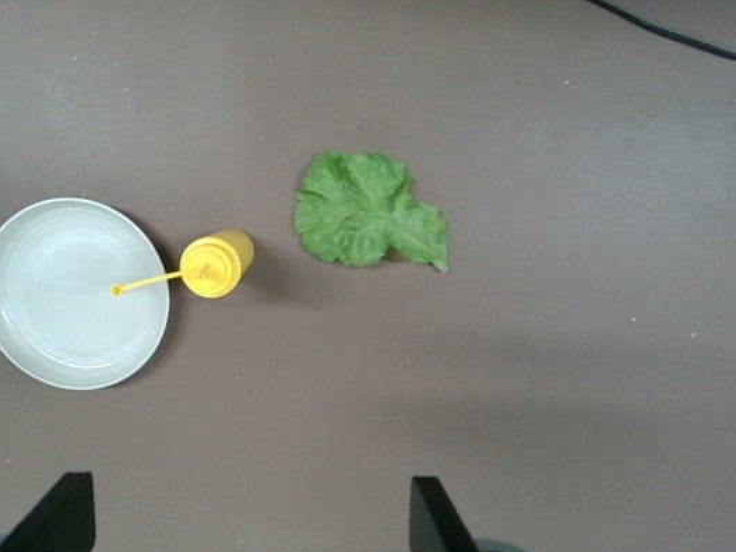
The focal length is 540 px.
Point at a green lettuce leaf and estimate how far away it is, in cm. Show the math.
Position in the image: (359, 211)
Edge pixels: (296, 207), (439, 213)
Size in pixels = √((439 − 296)² + (213 − 207)²) = 143 px
Physical size ≈ 14.2 cm
Distance = focal length × physical size / size in pixels = 540 × 14.2 / 143 = 53.6 cm
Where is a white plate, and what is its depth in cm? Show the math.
Position in the image: (55, 260)
Edge pixels: (74, 199), (74, 389)
Size in pixels = 389 − 199 = 190 px
Physical size ≈ 19.7 cm
Distance = focal length × physical size / size in pixels = 540 × 19.7 / 190 = 56.0 cm
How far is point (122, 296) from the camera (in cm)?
56.5
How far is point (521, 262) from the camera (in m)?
0.550
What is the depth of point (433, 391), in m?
0.575
